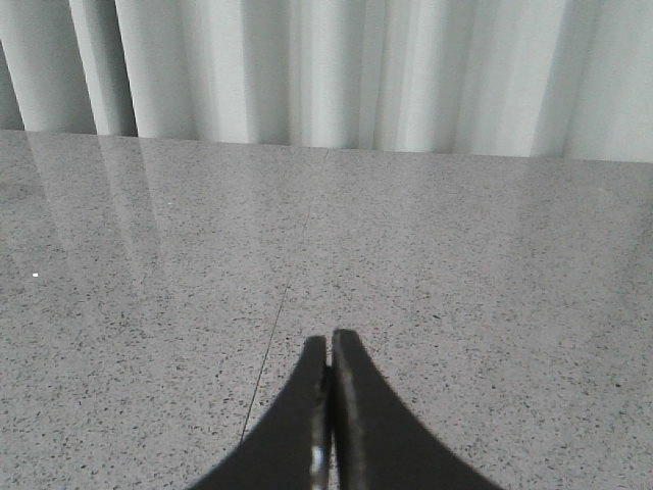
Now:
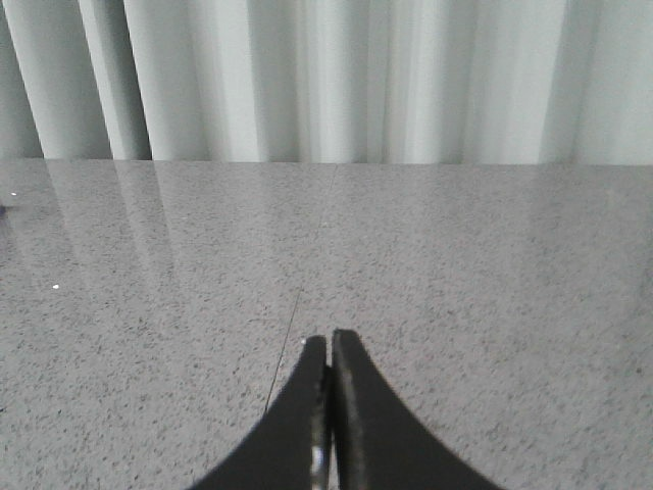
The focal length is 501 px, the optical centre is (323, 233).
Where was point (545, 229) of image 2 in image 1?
[534, 228]
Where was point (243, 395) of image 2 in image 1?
[225, 401]
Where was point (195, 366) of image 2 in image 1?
[177, 368]
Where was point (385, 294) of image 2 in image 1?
[371, 295]
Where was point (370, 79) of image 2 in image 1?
[365, 62]
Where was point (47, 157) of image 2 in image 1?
[28, 130]
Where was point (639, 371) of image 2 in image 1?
[618, 385]
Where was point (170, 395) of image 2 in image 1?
[152, 399]
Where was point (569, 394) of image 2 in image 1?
[549, 408]
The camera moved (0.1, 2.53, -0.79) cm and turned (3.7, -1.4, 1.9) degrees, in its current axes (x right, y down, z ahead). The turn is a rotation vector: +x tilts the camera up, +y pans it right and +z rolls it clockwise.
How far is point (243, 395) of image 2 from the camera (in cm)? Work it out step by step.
Match in image 1: (225, 401)
Lens distortion: small
With the camera's turn undone = (225, 401) rotated by (-3.7, 1.4, -1.9) degrees = (242, 440)
Disparity in y = 440 - 395 = 45 px
Pixels from centre = 440 - 233 = 207 px
Depth = (focal length × move down - pixels from centre × move ahead) / disparity = (501 × 2.53 - 207 × (-0.79)) / 45 = (1267.53 - (-163.53)) / 45 = 1431.06 / 45 = 31.8 cm
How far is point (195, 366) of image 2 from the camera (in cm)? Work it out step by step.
Match in image 1: (177, 368)
Lens distortion: small
With the camera's turn undone = (177, 368) rotated by (-3.7, 1.4, -1.9) degrees = (193, 407)
Disparity in y = 407 - 366 = 41 px
Pixels from centre = 407 - 233 = 174 px
Depth = (focal length × move down - pixels from centre × move ahead) / disparity = (501 × 2.53 - 174 × (-0.79)) / 41 = (1267.53 - (-137.46)) / 41 = 1404.99 / 41 = 34.3 cm
